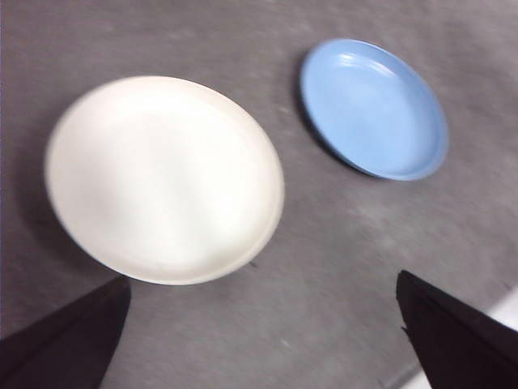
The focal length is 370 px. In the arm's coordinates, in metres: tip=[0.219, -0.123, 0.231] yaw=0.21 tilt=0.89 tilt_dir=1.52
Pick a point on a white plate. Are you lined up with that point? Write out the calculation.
White plate: at (163, 181)
Spot straight below the gripper: (190, 349)
Gap right in the picture ≈ -0.039 m
Gap up in the picture ≈ 0.143 m
Picture right, in the arm's axes = (cos(yaw), sin(yaw)) = (cos(0.21), sin(0.21)) = (0.978, 0.208)
Picture up, in the arm's axes = (-sin(yaw), cos(yaw)) = (-0.208, 0.978)
Move = gap right × picture right + gap up × picture up = -0.039 × (0.978, 0.208) + 0.143 × (-0.208, 0.978) = (-0.068, 0.132) m
New position = tip + move = (0.219, -0.123) + (-0.068, 0.132) = (0.151, 0.009) m
Distance to move = √((-0.068)² + 0.132²) = 0.148 m
Lined up (within 0.02 m)? 0.148 ≥ 0.02, so no
